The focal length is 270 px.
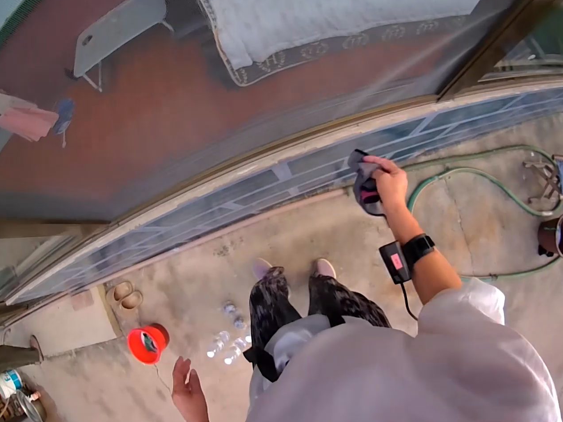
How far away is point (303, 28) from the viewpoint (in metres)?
0.88

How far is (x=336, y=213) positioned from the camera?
128.7cm

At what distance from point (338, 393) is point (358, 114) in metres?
0.51

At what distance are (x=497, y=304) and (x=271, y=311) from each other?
0.56m

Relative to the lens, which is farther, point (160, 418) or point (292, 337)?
point (160, 418)

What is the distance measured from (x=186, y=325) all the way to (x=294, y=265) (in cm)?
68.9

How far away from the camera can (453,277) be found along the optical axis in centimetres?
37.6

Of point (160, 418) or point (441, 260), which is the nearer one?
point (441, 260)

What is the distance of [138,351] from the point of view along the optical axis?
4.197ft

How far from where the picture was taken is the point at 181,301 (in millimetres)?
1363

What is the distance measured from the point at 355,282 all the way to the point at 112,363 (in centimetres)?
166.1

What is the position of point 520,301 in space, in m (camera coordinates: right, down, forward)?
(1.404, 0.500, 1.079)

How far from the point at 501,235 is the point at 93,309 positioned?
251.3 centimetres

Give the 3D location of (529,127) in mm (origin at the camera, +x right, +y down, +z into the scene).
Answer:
(1598, -601, 1178)

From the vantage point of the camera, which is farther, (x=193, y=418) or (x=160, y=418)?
(x=160, y=418)

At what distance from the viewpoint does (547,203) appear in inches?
43.41

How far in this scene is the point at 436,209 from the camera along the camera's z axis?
1.21 meters

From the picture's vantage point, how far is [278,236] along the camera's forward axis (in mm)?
1328

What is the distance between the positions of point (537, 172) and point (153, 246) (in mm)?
2304

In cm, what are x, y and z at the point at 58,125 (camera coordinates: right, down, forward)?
(-150.9, -61.3, 132.7)

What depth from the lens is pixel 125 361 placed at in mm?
1370
